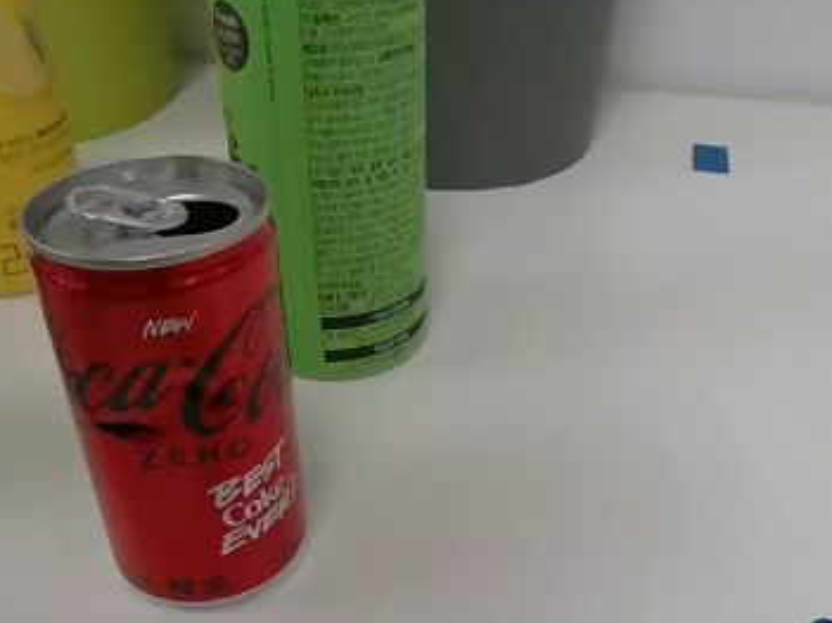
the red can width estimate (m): 0.050
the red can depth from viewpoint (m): 0.199
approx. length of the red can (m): 0.111
